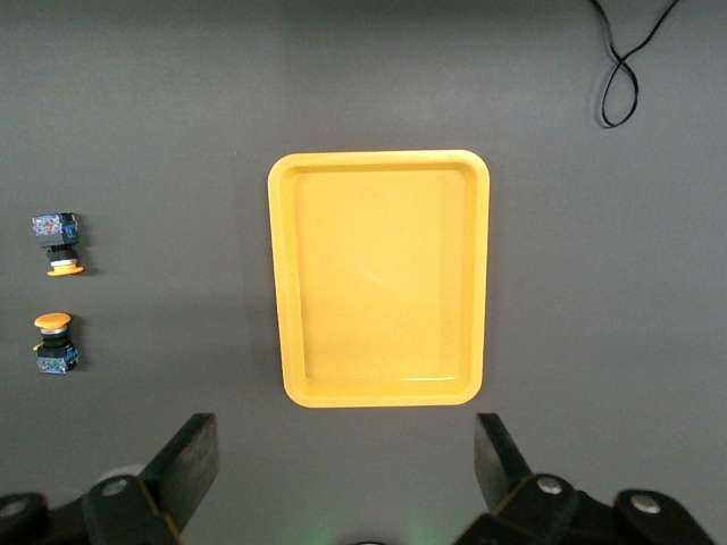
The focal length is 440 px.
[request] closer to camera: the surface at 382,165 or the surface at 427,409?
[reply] the surface at 382,165
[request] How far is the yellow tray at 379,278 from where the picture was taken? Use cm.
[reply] 58 centimeters
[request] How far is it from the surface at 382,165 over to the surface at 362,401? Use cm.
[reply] 31 centimeters
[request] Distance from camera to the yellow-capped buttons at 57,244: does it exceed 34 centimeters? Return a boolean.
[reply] true
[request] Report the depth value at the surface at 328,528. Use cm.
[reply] 68 centimeters
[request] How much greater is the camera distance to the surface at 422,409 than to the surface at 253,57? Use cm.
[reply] 11 centimeters
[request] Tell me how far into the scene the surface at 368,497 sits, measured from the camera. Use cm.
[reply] 67 centimeters
